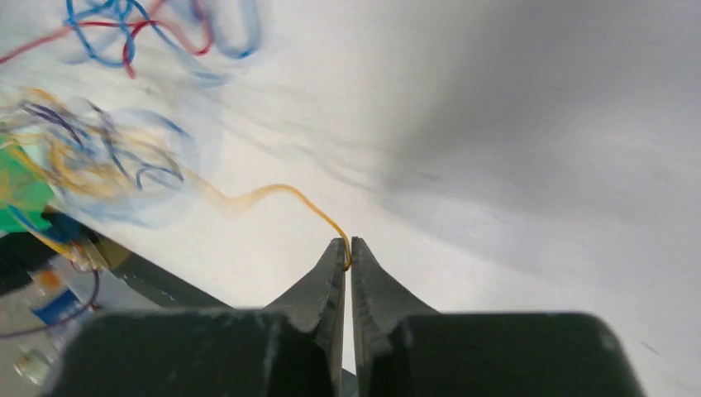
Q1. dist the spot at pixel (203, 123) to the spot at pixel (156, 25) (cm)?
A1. around 5.4 centimetres

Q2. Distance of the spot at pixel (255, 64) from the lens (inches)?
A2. around 6.5 inches

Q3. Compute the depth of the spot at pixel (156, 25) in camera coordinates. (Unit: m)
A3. around 0.180 metres

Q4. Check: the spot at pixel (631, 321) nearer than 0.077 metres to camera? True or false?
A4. false

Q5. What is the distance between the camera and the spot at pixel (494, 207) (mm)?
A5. around 147 millimetres

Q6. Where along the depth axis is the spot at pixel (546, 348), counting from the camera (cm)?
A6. around 3.0 centimetres

